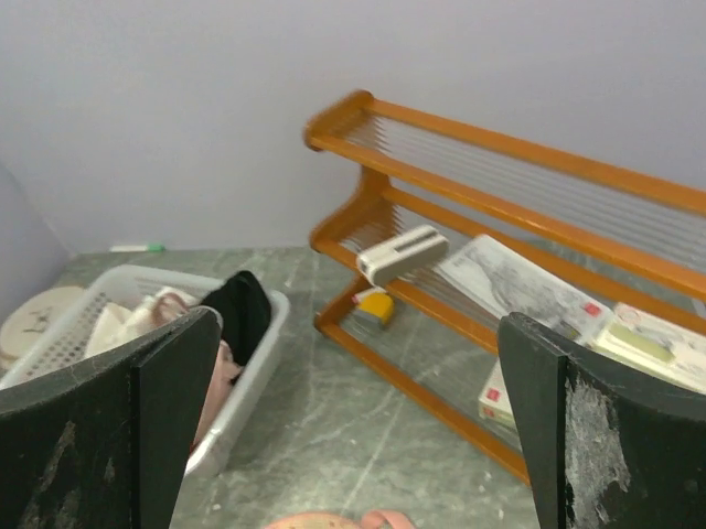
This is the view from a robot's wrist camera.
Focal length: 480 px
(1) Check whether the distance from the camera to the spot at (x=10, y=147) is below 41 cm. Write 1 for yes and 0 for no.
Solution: 0
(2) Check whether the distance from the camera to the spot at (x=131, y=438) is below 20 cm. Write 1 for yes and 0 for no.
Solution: 1
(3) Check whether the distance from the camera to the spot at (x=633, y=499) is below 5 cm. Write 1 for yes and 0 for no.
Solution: 0
